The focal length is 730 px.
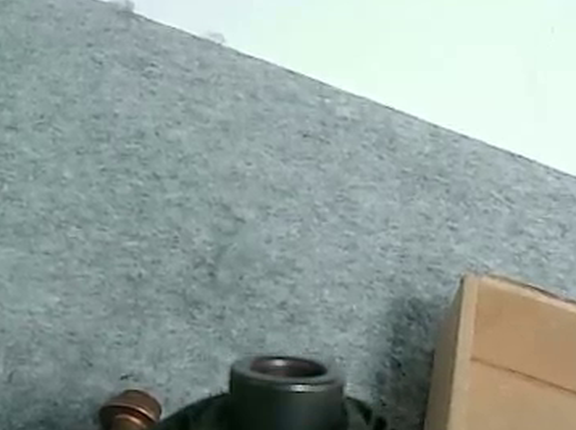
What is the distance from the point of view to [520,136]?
0.445 m

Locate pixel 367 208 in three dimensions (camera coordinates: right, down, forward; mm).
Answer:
(40, -3, 364)

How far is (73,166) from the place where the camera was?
1.115ft

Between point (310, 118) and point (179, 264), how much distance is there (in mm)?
158

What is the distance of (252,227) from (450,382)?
13.4 cm

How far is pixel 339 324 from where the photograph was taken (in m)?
0.292

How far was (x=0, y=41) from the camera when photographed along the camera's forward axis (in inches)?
16.43

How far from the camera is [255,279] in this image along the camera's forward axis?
0.304 m

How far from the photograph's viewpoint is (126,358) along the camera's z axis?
25.5 centimetres

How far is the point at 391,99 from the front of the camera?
0.460m

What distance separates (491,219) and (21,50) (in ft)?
0.886

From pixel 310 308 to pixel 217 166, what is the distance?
0.336 ft

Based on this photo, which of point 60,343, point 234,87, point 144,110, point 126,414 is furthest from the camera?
point 234,87

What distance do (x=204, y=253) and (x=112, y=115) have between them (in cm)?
11.2

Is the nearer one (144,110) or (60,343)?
(60,343)

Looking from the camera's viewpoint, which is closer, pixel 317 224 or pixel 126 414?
pixel 126 414

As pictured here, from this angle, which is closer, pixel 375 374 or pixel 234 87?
pixel 375 374

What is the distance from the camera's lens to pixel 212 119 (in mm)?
401

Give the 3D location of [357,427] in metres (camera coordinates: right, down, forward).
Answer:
(0.011, 0.035, 0.116)

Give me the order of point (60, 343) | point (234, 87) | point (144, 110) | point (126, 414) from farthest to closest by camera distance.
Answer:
point (234, 87) > point (144, 110) > point (60, 343) > point (126, 414)

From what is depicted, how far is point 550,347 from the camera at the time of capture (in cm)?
27.8

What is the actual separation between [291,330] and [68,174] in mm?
128

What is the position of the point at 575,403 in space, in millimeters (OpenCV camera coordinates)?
(115, 76, 283)
